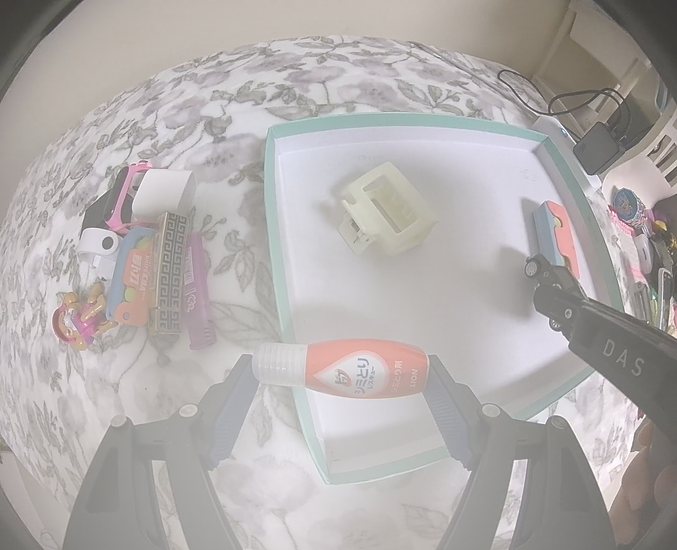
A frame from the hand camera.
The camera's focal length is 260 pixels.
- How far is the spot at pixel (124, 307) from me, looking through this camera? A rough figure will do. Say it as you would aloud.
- One hundred twenty-seven millimetres
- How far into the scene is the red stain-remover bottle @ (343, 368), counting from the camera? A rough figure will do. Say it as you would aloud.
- Ninety-nine millimetres
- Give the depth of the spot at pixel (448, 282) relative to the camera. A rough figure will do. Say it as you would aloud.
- One hundred fifty-eight millimetres
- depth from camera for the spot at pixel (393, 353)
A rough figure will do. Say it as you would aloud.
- One hundred two millimetres
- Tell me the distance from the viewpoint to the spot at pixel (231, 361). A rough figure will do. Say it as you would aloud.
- One hundred forty-six millimetres
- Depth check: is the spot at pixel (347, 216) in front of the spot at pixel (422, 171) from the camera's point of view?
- Yep
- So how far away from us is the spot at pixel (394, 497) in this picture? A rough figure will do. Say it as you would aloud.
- One hundred twenty-four millimetres
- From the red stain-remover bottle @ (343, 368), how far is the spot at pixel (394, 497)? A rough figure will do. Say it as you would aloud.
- One hundred ten millimetres
